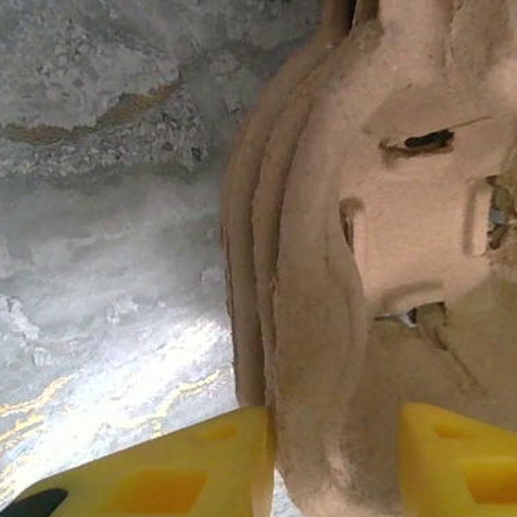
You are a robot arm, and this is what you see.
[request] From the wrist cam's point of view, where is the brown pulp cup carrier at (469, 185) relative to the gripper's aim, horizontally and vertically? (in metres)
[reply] Move 0.035 metres to the right and 0.022 metres up to align with the brown pulp cup carrier at (469, 185).
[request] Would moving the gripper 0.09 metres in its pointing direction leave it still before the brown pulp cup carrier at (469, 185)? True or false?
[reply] False
